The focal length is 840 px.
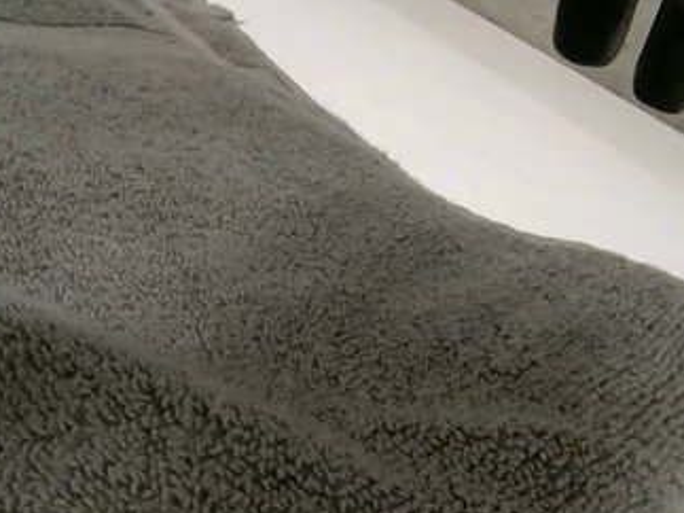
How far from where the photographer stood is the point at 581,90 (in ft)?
2.136

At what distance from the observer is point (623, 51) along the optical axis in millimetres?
688

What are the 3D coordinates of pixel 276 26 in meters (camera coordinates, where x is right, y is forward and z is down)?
(-0.037, 0.477, -0.129)

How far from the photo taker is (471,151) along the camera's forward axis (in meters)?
0.415

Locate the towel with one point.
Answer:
(242, 433)

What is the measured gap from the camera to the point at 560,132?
20.29 inches

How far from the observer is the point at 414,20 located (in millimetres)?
631

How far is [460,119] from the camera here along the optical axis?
45.4cm

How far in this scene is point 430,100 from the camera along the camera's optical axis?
0.465 m

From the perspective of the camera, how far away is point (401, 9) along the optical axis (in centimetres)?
65.4
